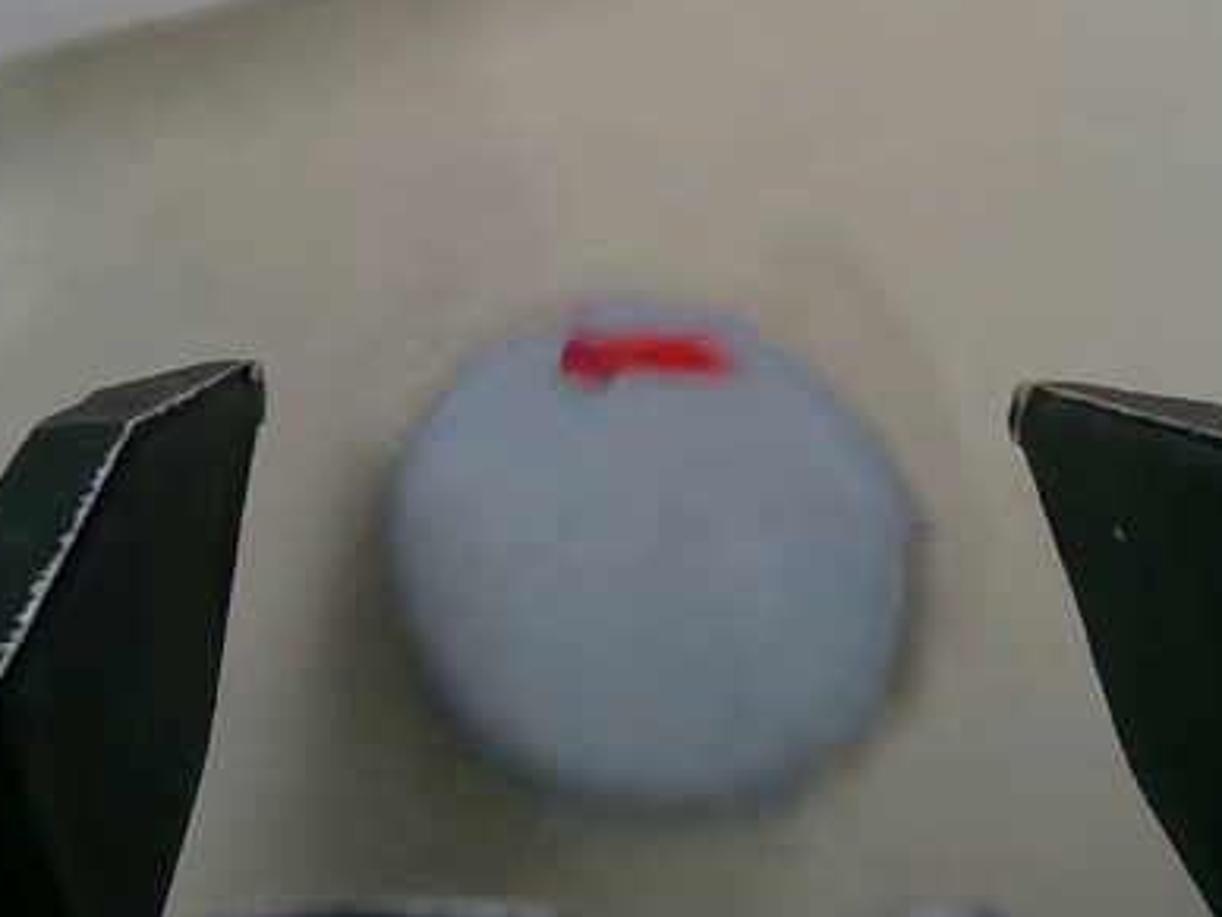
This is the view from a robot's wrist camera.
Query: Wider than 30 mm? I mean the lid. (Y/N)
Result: Y
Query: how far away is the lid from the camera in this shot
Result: 116 mm
